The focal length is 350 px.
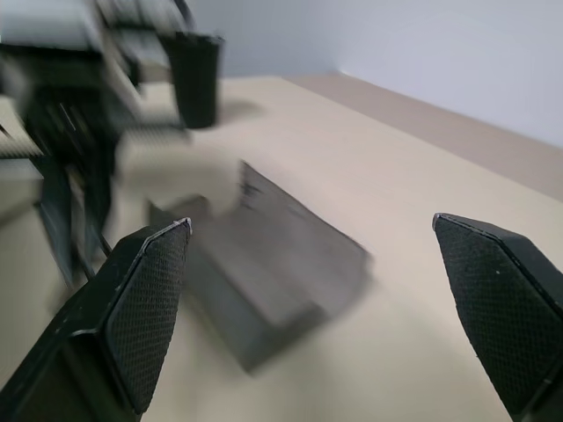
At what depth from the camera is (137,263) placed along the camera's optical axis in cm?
7.0

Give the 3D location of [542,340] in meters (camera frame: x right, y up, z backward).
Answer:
(0.047, -0.023, -0.060)

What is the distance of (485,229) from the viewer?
0.08 meters

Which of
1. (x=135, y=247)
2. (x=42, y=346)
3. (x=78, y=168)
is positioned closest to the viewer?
(x=42, y=346)

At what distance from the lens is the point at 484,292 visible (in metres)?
0.08

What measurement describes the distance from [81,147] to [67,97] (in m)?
0.02

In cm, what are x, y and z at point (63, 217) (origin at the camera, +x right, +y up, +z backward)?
(-9.8, -0.3, -15.9)

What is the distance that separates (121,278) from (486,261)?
76mm

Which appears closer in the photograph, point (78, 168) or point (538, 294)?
point (538, 294)

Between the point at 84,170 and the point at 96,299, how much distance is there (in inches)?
5.15

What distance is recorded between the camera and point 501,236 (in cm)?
7.5

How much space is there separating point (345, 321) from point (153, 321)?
181mm

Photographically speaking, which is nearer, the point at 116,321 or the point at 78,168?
the point at 116,321

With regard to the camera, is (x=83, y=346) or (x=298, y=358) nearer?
(x=83, y=346)

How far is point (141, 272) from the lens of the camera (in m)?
0.07

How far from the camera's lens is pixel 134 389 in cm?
6.5

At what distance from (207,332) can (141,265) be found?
0.16 m

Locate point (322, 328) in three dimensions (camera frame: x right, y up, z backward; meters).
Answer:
(0.031, -0.077, -0.227)

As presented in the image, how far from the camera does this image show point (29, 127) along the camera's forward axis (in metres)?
0.16

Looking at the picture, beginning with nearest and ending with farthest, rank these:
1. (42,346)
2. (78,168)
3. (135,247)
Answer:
1. (42,346)
2. (135,247)
3. (78,168)

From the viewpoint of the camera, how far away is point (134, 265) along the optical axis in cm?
6.9

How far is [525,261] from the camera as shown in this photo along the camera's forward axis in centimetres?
6.7
